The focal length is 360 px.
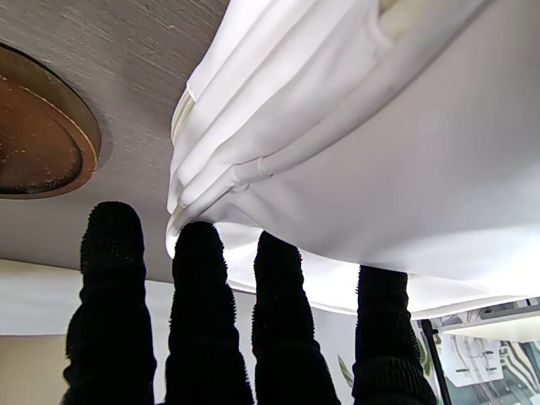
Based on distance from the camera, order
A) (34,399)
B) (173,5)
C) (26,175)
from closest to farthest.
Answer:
(173,5)
(26,175)
(34,399)

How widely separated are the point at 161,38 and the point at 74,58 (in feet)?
0.131

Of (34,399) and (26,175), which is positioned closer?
(26,175)

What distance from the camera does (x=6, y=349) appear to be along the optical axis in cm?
34.2

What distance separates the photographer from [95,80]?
0.162 m

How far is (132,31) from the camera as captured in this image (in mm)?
140

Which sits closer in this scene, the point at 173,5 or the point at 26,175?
the point at 173,5

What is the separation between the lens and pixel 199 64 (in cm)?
15.3

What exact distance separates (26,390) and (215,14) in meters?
0.388

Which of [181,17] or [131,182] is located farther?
[131,182]

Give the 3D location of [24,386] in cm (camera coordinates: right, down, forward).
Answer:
(-23.6, 17.6, 34.0)

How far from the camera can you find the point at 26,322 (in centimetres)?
36.0

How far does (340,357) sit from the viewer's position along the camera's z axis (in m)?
0.785

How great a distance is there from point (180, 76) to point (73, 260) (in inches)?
11.63

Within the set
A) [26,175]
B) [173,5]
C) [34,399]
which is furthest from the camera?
[34,399]

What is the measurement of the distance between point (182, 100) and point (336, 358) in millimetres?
738

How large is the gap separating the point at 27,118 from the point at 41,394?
0.310 metres

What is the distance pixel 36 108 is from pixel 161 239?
19.8 cm

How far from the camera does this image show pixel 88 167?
20.1 cm

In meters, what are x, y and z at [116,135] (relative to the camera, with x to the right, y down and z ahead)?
(-0.087, -0.038, 0.199)

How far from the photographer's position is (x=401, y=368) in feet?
0.310

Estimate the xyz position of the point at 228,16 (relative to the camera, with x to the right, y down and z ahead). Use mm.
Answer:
(-16, -69, 130)

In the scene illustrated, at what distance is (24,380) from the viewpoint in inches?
13.45
